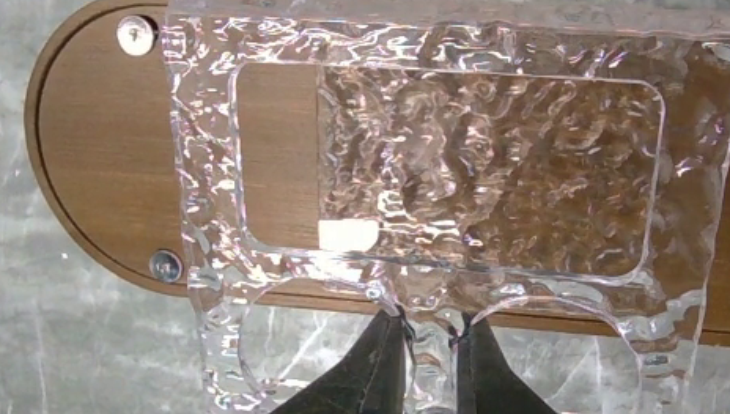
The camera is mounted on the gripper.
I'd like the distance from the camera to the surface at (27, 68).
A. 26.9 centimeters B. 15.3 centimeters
A. 26.9 centimeters
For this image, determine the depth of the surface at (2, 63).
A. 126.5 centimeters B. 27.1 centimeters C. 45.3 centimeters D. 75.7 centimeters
B. 27.1 centimeters
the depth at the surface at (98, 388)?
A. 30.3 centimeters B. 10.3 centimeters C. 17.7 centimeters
A. 30.3 centimeters
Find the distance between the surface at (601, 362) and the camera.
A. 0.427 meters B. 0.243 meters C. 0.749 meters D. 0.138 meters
B. 0.243 meters
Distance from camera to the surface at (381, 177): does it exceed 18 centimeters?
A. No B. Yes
A. No
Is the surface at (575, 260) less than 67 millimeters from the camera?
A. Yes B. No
B. No
